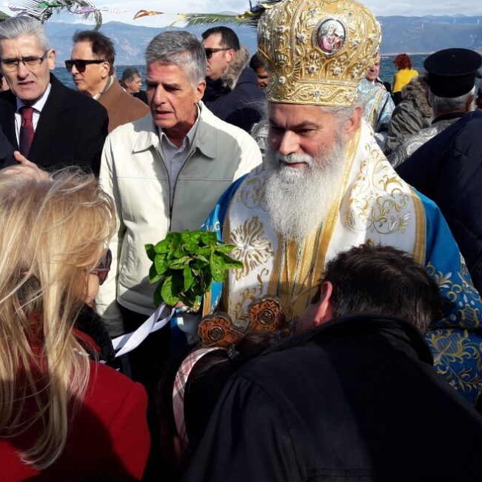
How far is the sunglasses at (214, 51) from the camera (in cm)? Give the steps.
Edge pixels: (204, 50), (228, 50)
Physical size ≈ 11.4 cm
Apparent size = 228 - 204 = 24 px
Focal length ≈ 610 px
Distance from the camera = focal length * physical size / apparent size = 610 * 11.4 / 24 = 289.8 cm
